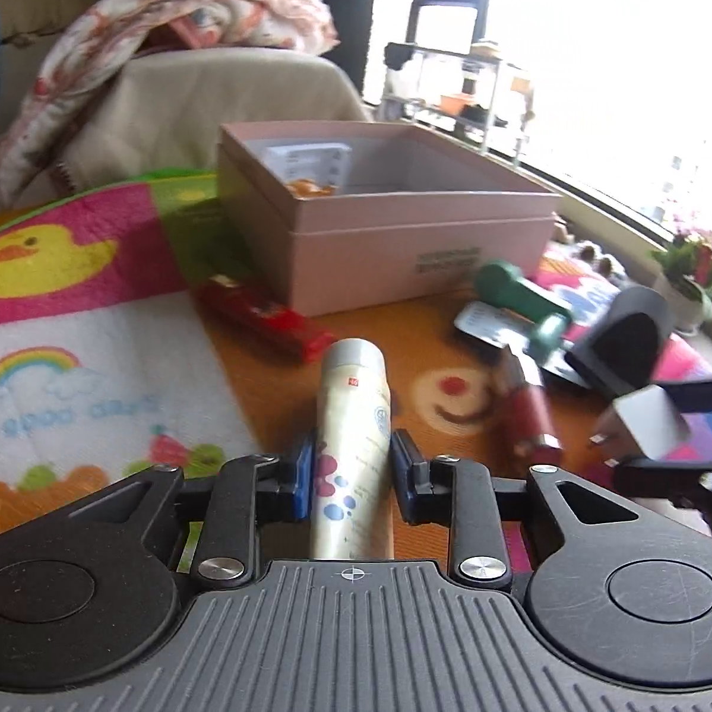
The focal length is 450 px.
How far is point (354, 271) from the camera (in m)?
0.235
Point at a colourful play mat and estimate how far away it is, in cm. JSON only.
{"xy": [41, 320], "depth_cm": 20.5}
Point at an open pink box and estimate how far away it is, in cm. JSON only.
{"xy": [410, 220], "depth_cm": 23.3}
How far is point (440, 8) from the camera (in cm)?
240.4
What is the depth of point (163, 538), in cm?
7.3
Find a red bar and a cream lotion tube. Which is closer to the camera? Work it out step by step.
Red bar: pixel (261, 317), depth ~ 21.7 cm
Cream lotion tube: pixel (353, 415), depth ~ 13.4 cm
Comparison: 13.4 < 21.7
Answer: cream lotion tube
